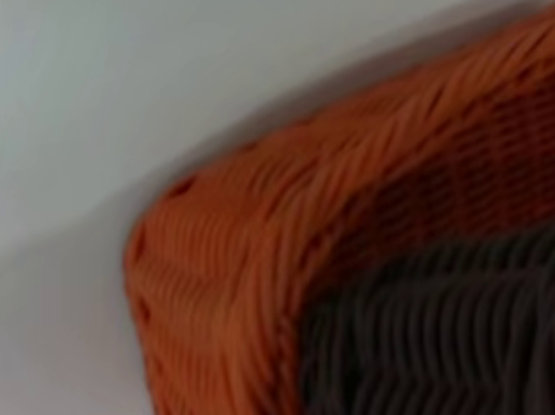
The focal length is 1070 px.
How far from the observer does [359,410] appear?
23.7 cm

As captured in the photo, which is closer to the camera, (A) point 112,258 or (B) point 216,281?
(B) point 216,281

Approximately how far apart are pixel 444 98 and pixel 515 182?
0.15 metres

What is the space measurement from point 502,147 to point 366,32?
0.274 ft

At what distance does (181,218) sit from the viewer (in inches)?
11.67

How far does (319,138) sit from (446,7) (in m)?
0.11

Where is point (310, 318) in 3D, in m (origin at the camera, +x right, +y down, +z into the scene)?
(0.008, 0.026, 0.251)

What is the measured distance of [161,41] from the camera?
30.8 cm

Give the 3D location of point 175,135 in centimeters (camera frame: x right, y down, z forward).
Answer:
(-3.1, -2.2, 32.1)

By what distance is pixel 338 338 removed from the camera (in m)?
0.24

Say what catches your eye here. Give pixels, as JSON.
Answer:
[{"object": "brown basket", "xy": [518, 412]}, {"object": "orange basket", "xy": [395, 182]}]

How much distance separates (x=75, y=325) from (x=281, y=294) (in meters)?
0.10

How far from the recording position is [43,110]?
0.949ft

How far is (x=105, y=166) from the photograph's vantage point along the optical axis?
1.010 ft

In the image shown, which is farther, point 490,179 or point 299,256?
point 490,179

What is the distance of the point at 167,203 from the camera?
31.3 centimetres

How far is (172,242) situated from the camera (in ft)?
0.97

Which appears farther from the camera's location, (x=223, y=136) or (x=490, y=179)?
(x=490, y=179)
